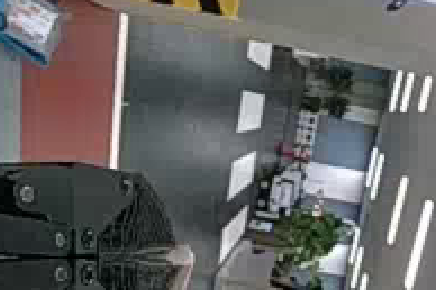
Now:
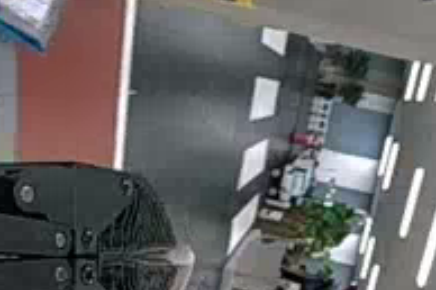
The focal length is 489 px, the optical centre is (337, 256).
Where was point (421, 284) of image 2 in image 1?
[408, 287]
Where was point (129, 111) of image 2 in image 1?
[123, 122]
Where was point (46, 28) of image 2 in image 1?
[49, 43]
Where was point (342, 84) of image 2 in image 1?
[327, 97]
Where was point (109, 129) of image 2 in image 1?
[104, 138]
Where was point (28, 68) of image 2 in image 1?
[31, 80]
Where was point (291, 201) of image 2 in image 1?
[279, 212]
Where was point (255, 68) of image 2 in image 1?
[241, 82]
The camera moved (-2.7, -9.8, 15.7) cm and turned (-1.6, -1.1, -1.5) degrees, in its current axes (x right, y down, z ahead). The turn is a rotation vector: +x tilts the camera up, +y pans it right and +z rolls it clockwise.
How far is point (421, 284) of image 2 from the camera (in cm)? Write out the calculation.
Same point in image 1: (408, 287)
Lens distortion: small
Without the rotation = (408, 287) rotated by (1.6, 1.1, 1.5) degrees = (417, 275)
Shift in y = 275 − 284 = -9 px, too small to triangulate
Depth by eye ≈ 667.7 cm
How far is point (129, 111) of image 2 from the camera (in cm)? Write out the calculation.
Same point in image 1: (123, 122)
Lens distortion: small
Without the rotation = (123, 122) rotated by (1.6, 1.1, 1.5) degrees = (136, 103)
Shift in y = 103 − 111 = -8 px, too small to triangulate
Depth by eye ≈ 280.0 cm
